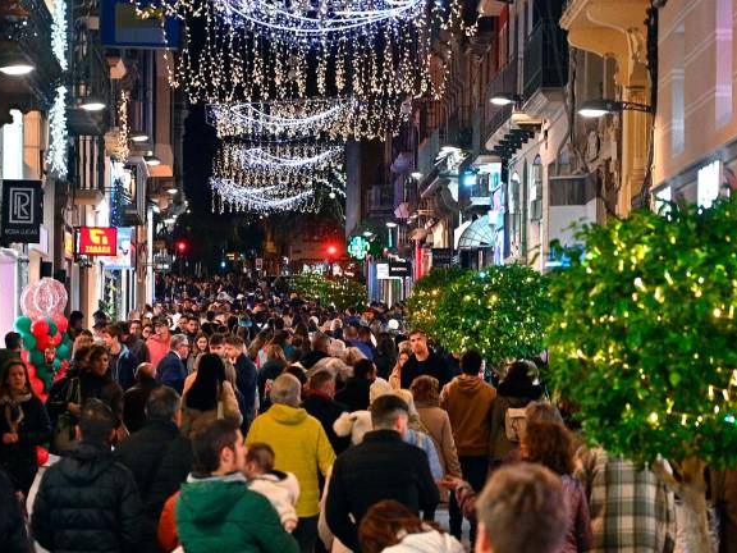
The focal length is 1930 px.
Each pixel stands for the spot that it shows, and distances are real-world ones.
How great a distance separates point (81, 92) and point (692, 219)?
29576 mm

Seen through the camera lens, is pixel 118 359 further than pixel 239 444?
Yes

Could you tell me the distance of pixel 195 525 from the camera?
27.3ft

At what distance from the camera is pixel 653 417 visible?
27.9ft

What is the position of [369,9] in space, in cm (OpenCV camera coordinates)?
(1, -397, 2867)

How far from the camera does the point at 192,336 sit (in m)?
29.7

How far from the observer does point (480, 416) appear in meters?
16.1

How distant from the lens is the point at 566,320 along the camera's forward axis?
906 cm

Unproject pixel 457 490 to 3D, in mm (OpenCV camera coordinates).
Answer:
(566, 1363, 12269)

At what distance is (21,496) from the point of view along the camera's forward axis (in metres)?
12.7

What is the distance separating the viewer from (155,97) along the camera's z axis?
7289cm

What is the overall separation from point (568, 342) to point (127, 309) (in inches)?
2197

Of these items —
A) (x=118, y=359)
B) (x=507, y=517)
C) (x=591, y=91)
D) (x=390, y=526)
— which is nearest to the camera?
(x=507, y=517)

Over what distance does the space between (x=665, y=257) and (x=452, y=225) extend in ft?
182

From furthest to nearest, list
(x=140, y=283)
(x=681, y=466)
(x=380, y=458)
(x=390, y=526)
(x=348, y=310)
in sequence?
(x=140, y=283) > (x=348, y=310) > (x=380, y=458) > (x=681, y=466) > (x=390, y=526)

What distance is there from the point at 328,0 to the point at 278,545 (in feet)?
64.5

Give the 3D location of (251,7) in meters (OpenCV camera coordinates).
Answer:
(-1.67, -3.84, 27.47)

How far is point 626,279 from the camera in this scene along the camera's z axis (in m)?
8.77

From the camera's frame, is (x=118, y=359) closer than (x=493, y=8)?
Yes

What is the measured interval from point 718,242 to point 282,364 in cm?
1257

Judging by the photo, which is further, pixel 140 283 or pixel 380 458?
pixel 140 283

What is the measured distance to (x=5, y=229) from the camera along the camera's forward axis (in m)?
28.4

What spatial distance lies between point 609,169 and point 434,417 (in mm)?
16854
